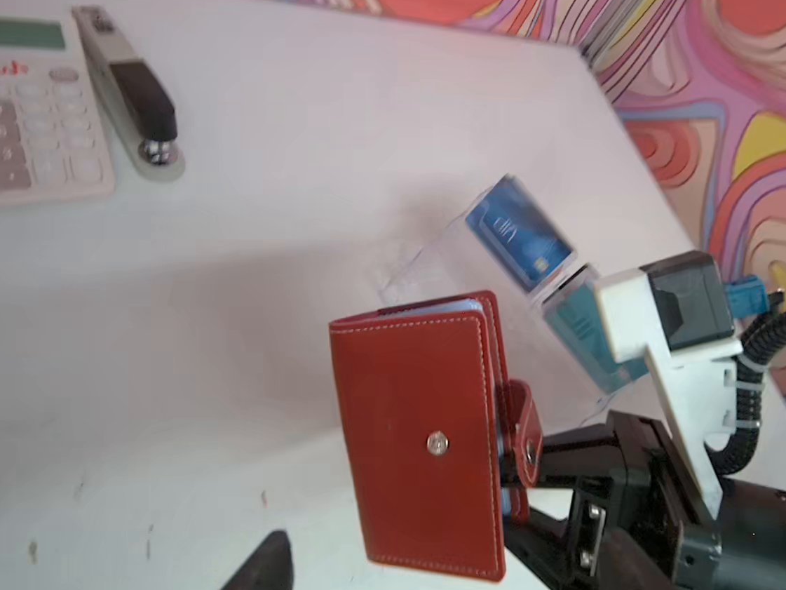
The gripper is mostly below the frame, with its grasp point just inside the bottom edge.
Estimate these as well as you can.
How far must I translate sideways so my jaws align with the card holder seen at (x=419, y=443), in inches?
left by 0.4 inches

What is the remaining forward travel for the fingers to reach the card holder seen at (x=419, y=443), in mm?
89 millimeters

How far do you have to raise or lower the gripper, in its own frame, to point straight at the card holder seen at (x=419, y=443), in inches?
down by 2.2 inches

